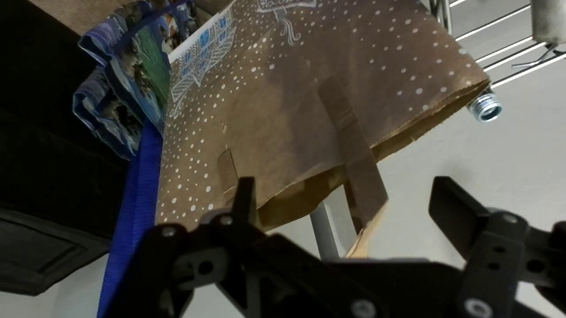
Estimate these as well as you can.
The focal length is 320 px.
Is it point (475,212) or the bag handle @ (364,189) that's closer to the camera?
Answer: Point (475,212).
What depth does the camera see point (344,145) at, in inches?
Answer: 8.8 in.
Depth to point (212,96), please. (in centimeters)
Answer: 35.2 cm.
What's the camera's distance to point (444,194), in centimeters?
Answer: 14.9 cm.
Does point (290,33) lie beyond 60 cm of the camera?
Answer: No.
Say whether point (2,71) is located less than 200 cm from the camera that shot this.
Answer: Yes.
